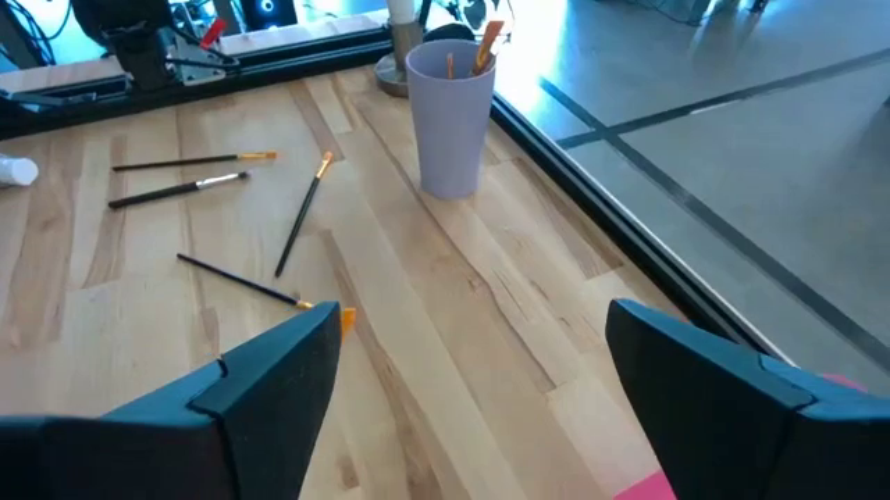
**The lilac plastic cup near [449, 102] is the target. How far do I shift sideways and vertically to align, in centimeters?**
left by 0.5 / up by 3.6

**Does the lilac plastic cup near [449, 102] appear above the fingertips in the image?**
yes

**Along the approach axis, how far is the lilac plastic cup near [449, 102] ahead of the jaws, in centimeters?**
28.8

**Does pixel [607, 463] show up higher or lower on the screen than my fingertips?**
lower

